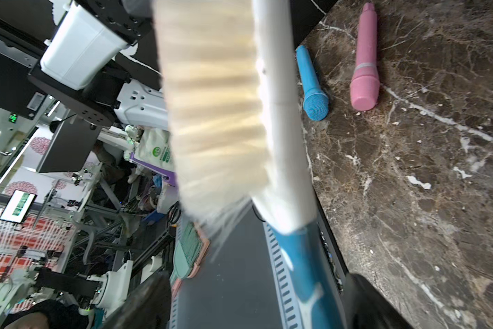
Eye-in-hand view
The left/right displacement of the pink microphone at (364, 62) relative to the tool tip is 7.4 in right.
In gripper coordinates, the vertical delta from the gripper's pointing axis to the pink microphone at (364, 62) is 1.4 in up.
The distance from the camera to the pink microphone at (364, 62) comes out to 15.7 in.
